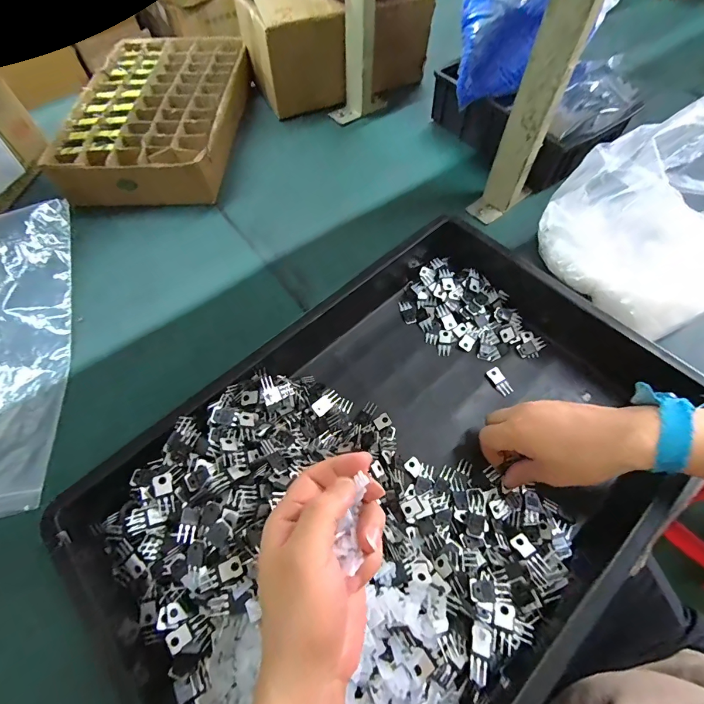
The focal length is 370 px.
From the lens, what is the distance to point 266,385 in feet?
1.324

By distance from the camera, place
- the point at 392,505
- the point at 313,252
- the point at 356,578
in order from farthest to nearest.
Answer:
1. the point at 313,252
2. the point at 392,505
3. the point at 356,578

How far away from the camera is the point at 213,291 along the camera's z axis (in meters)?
0.564

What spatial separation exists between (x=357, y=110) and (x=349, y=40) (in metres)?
0.106

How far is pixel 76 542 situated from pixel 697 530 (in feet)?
3.920

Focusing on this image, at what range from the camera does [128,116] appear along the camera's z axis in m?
0.637

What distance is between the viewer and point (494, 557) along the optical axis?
34.1cm

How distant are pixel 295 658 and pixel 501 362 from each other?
1.214 ft

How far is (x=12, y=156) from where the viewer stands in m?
0.631

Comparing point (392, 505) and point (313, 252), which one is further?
point (313, 252)

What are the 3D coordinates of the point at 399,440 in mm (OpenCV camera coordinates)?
(52, 98, 417)

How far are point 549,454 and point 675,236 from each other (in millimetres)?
295

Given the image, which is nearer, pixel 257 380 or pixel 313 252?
pixel 257 380

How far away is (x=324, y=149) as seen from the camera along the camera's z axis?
71.5 centimetres

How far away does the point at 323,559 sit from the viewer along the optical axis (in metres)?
0.209

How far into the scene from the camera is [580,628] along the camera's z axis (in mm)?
281

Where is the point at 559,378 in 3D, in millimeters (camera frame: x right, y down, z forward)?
(248, 31, 449)

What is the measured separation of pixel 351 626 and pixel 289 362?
0.302m

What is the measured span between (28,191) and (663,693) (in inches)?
43.37

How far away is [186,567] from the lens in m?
0.317

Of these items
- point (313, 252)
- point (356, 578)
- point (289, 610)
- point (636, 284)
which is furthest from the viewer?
point (313, 252)

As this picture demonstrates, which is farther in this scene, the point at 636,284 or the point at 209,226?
the point at 209,226

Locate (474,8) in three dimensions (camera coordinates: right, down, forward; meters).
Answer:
(0.198, -0.554, 0.604)
